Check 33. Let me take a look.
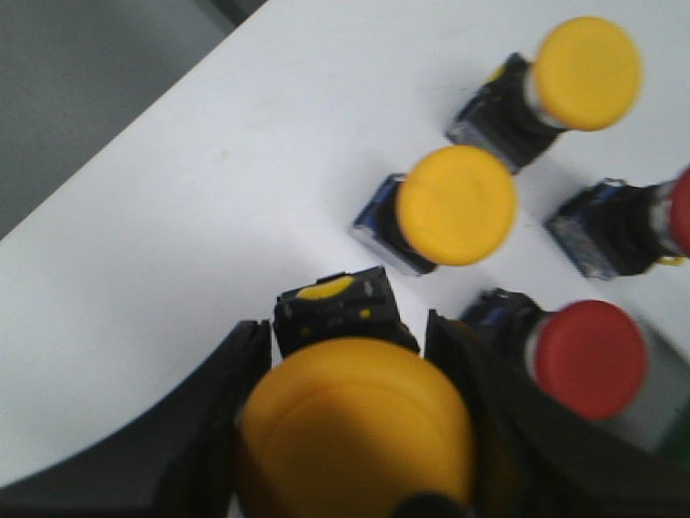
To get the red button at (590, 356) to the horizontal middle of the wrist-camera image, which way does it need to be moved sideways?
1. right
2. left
2
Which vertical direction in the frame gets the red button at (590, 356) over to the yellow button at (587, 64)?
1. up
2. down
1
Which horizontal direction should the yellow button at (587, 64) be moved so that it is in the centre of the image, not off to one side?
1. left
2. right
1
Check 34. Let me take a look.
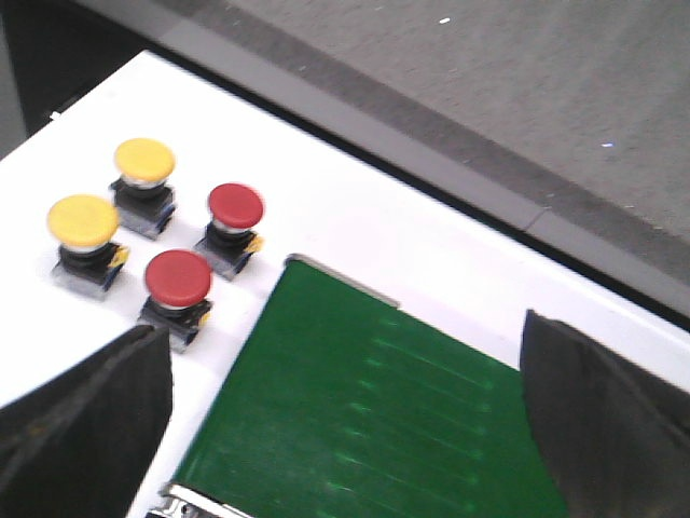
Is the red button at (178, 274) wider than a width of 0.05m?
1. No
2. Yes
1
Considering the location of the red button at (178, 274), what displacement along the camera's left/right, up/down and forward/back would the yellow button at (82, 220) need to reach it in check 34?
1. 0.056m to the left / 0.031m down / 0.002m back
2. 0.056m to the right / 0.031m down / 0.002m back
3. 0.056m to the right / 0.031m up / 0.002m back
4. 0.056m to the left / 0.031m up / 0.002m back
2
